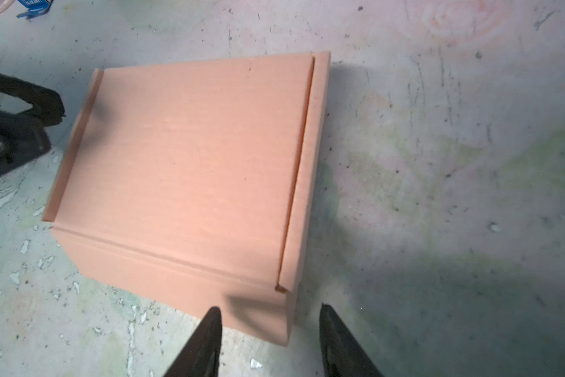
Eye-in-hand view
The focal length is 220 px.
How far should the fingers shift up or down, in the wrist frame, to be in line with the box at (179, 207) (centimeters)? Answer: 3.3 cm up
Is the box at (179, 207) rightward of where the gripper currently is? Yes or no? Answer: No
